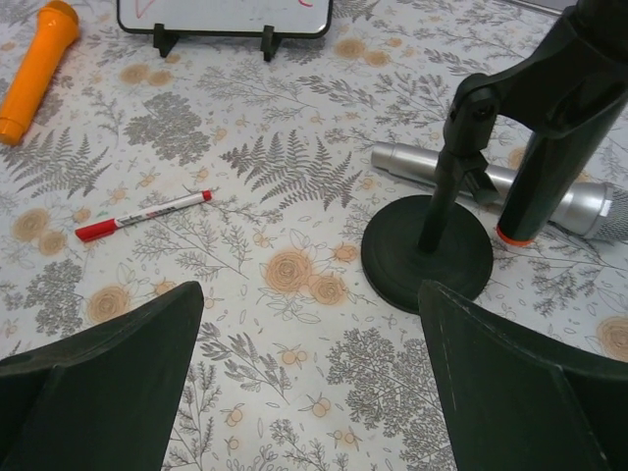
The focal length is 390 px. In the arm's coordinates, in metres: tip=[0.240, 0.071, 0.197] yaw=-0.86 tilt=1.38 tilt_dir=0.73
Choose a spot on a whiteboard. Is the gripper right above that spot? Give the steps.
Whiteboard: at (295, 19)
Spot straight below the gripper: (334, 375)
Error right in the picture ≈ -0.036 m
Error up in the picture ≈ 0.412 m
Picture right, in the arm's axes = (cos(yaw), sin(yaw)) = (cos(-0.86), sin(-0.86)) = (0.652, -0.758)
Picture up, in the arm's axes = (-sin(yaw), cos(yaw)) = (0.758, 0.652)
Move = error right × picture right + error up × picture up = -0.036 × (0.652, -0.758) + 0.412 × (0.758, 0.652) = (0.289, 0.296) m
Target = tip + move = (0.240, 0.071) + (0.289, 0.296) = (0.529, 0.367) m
Length of the move = √(0.289² + 0.296²) = 0.414 m
Lined up (within 0.02 m)? 0.414 ≥ 0.02, so no
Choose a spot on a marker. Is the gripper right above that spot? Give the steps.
Marker: at (105, 228)
Spot straight below the gripper: (334, 375)
Error right in the picture ≈ -0.230 m
Error up in the picture ≈ 0.144 m
Picture right, in the arm's axes = (cos(yaw), sin(yaw)) = (cos(-0.86), sin(-0.86)) = (0.652, -0.758)
Picture up, in the arm's axes = (-sin(yaw), cos(yaw)) = (0.758, 0.652)
Move = error right × picture right + error up × picture up = -0.230 × (0.652, -0.758) + 0.144 × (0.758, 0.652) = (-0.041, 0.268) m
Target = tip + move = (0.240, 0.071) + (-0.041, 0.268) = (0.199, 0.339) m
Length of the move = √((-0.041)² + 0.268²) = 0.271 m
Lined up (within 0.02 m)? 0.271 ≥ 0.02, so no
